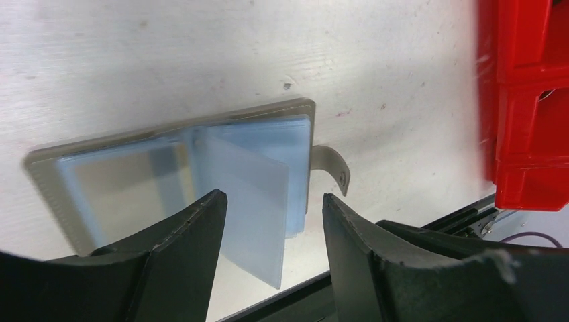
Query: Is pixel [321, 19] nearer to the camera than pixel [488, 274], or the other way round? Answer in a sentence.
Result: In the comparison between pixel [488, 274] and pixel [321, 19], the closer to the camera is pixel [488, 274].
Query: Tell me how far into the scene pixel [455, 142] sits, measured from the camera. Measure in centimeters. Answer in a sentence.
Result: The z-distance from the camera to pixel [455, 142] is 32.0 cm.
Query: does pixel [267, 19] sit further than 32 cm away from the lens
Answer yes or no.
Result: no
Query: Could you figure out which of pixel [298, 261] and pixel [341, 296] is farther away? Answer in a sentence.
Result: Comparing pixel [298, 261] with pixel [341, 296], the object at greater depth is pixel [298, 261].
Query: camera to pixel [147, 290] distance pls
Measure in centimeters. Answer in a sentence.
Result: Measured from the camera, pixel [147, 290] is 6.7 cm away.
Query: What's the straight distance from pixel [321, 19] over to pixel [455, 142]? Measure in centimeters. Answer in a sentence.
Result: A straight line from pixel [321, 19] to pixel [455, 142] would be 23.3 cm long.
